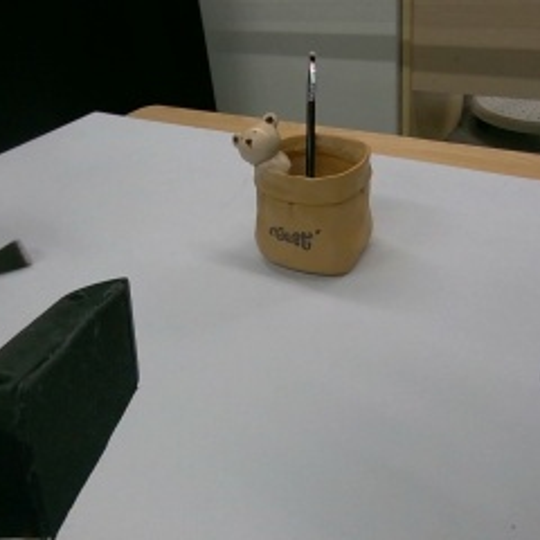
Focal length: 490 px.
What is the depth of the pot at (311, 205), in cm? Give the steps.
True size ≈ 7.3 cm
Edge pixels: (257, 203), (367, 203)
Size in the image = 367 - 257 = 110 px
Depth = focal length × true size / size in the image = 490 × 7.3 / 110 = 32.5 cm
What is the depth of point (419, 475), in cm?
21.7
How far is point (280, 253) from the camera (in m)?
0.340
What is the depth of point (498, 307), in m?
0.298
